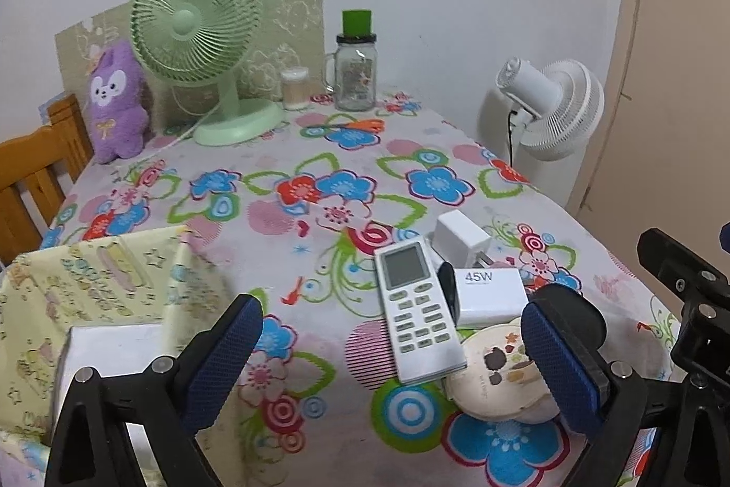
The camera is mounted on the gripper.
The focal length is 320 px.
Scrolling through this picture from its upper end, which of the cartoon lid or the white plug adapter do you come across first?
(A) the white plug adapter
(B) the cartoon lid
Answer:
A
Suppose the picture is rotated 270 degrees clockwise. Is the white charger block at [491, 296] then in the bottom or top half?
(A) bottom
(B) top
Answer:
B
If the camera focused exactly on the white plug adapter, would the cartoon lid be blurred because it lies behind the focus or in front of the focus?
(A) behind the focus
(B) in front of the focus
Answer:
B
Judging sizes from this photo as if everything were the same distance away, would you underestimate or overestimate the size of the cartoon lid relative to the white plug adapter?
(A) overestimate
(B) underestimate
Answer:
A
